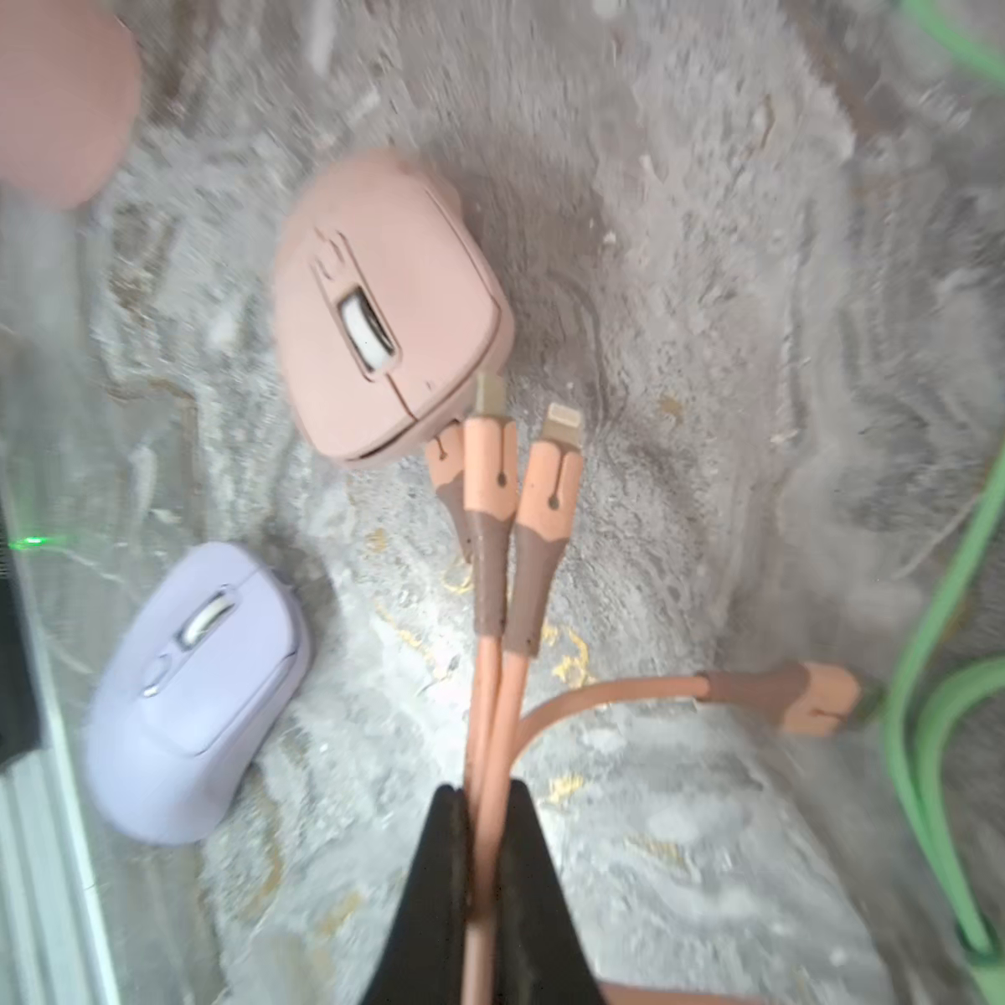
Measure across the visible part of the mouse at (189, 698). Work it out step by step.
Actual span ~ 9.7 cm
Edge pixels: (115, 829), (265, 566)
Span in pixels = sqrt((265 - 115)**2 + (829 - 566)**2) = 303 px
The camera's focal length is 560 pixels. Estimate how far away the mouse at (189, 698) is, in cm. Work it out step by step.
Depth = focal length * actual span / span in pixels = 560 * 9.7 / 303 = 17.9 cm
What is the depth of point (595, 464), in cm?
16.0
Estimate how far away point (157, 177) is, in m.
0.244
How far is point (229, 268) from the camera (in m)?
0.223
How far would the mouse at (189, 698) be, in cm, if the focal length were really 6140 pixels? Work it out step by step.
Depth = focal length * actual span / span in pixels = 6140 * 9.7 / 303 = 196.6 cm
